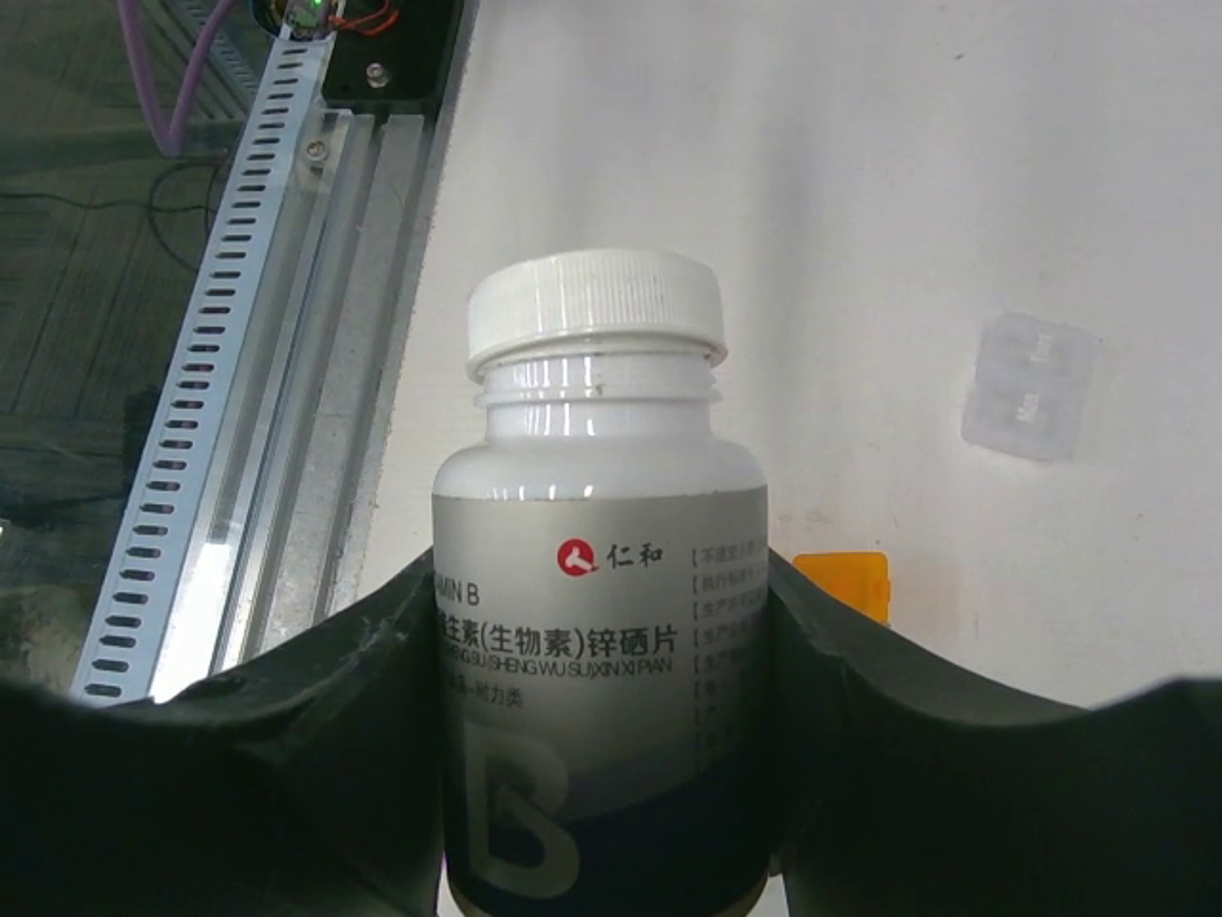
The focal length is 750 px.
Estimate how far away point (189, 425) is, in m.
0.376
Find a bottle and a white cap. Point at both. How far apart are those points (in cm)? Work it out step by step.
Bottle: at (600, 533), depth: about 9.1 cm
White cap: at (604, 291), depth: about 9.7 cm
Difference in the image plane: about 3.1 cm
Depth difference = 9.7 - 9.1 = 0.6 cm
Total distance = sqrt(difference in the image plane^2 + depth difference^2) = sqrt(3.1^2 + 0.6^2) = 3.2 cm
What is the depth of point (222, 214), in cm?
41.7
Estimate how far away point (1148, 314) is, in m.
0.337
